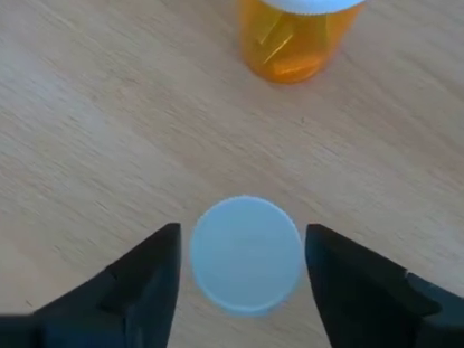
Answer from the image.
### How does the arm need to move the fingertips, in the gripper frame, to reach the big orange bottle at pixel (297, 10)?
Right: 0.4in, up: 2.5in, back: 0.2in

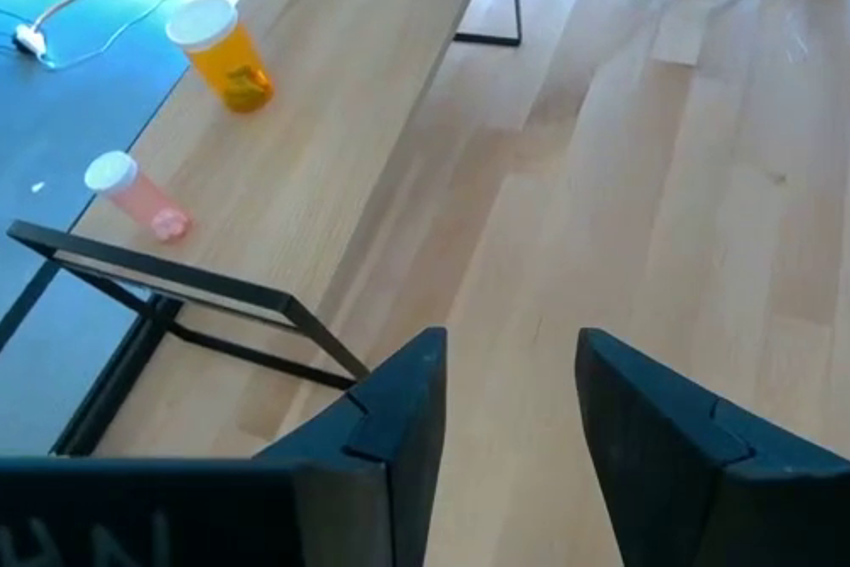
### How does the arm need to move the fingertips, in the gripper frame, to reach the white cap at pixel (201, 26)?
Left: 6.8in, up: 3.2in, forward: 10.8in

